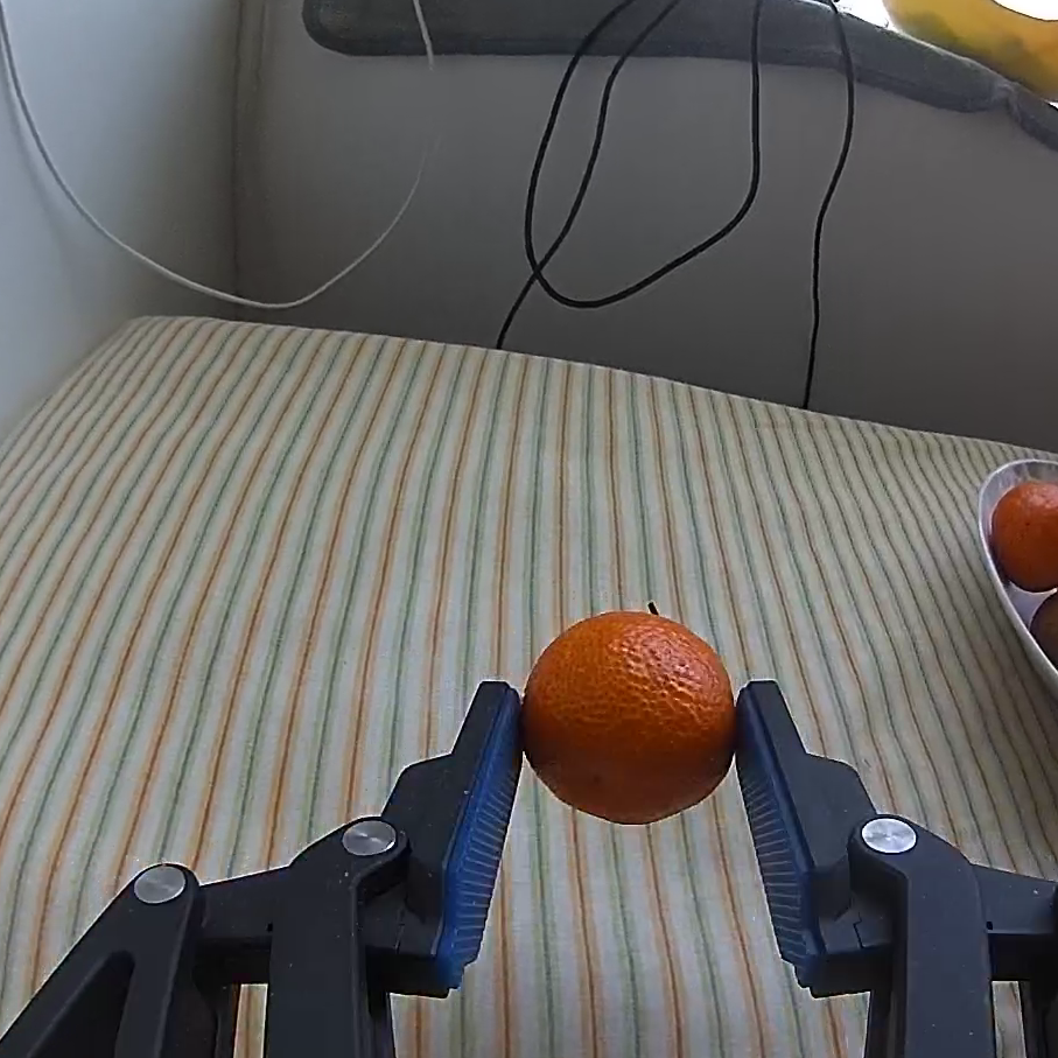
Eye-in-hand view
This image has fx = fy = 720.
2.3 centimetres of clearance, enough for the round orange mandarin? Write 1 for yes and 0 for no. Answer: 0
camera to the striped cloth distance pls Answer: Depth: 19.5 centimetres.
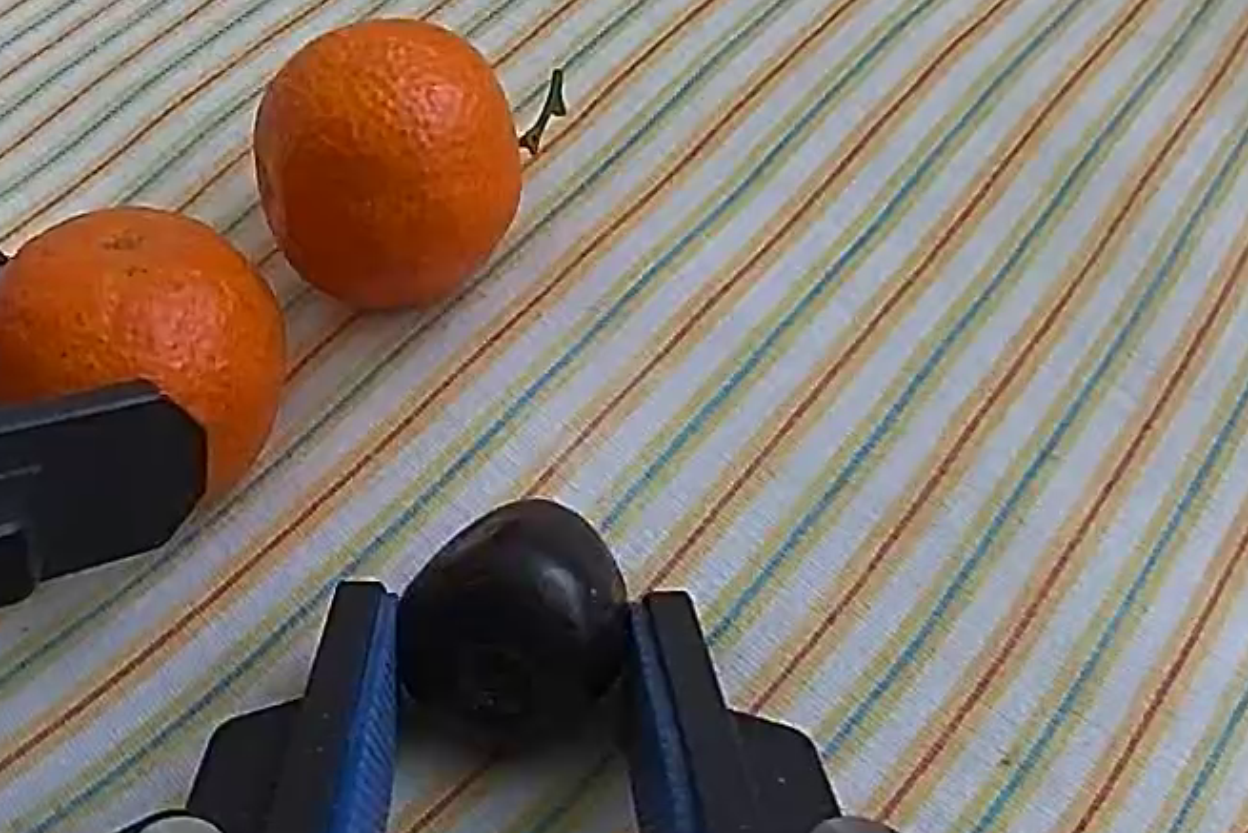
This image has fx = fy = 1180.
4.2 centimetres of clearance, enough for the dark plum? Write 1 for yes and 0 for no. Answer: 1
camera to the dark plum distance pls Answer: Depth: 11.0 centimetres.
